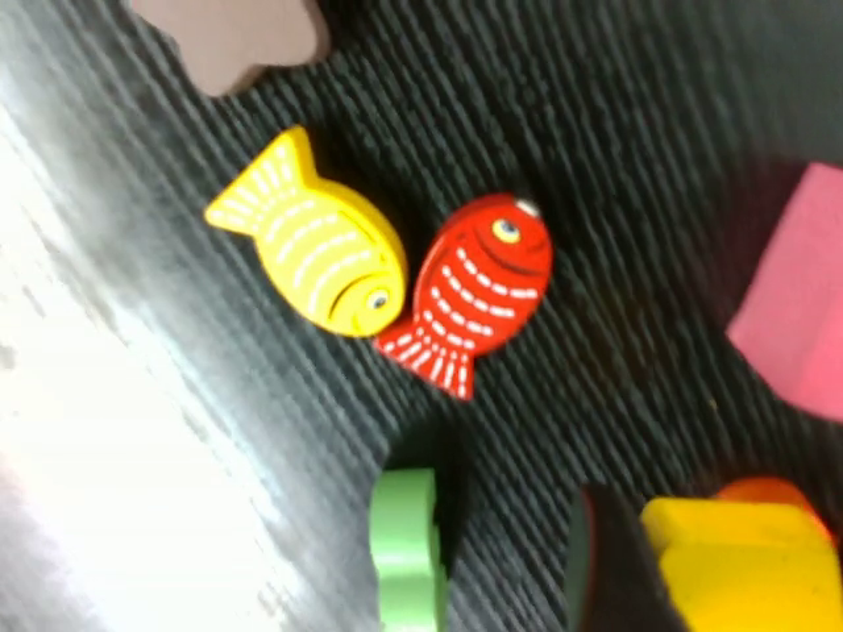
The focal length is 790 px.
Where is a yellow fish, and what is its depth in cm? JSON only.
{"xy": [315, 250], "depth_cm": 15.4}
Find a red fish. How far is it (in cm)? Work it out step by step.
Pixel: (478, 294)
Edge pixels: (423, 378), (527, 204)
Apparent size = √((527 - 423)² + (378 - 204)²) = 203 px
Real size ≈ 4.2 cm
Depth = focal length × real size / apparent size = 790 × 4.2 / 203 = 16.3 cm
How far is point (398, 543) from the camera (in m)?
0.17
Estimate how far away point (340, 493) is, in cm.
19.0
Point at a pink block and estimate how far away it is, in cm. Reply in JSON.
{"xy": [798, 310], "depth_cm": 14.4}
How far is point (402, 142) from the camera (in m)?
0.16
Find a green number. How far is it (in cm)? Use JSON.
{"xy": [407, 547], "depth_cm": 17.0}
